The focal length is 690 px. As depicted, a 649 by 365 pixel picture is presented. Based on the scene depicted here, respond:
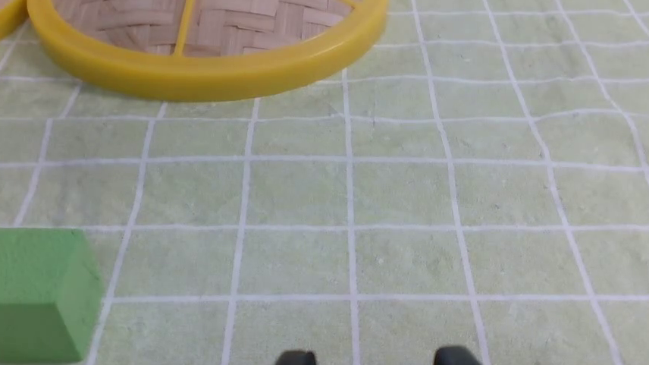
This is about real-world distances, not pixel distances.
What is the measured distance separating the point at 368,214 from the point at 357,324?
0.197ft

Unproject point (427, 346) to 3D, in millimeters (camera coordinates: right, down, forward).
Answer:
(38, 61, 252)

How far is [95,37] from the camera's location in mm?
387

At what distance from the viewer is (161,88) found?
36.8 cm

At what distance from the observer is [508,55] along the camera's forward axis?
402 millimetres

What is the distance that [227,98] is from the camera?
369mm

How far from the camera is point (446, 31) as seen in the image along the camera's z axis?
42.4 centimetres

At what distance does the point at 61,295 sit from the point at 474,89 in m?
0.240

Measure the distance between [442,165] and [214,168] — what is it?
4.26 inches

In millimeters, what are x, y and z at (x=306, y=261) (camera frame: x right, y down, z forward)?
(-7, 33, 284)

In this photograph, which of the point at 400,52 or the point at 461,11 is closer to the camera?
the point at 400,52

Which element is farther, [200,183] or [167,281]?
[200,183]

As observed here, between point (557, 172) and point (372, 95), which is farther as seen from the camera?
point (372, 95)

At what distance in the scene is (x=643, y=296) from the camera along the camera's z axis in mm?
269

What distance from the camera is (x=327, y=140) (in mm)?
343

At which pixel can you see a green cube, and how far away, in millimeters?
[29,293], 229 millimeters

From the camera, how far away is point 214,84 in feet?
1.194

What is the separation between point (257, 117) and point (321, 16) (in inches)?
3.02
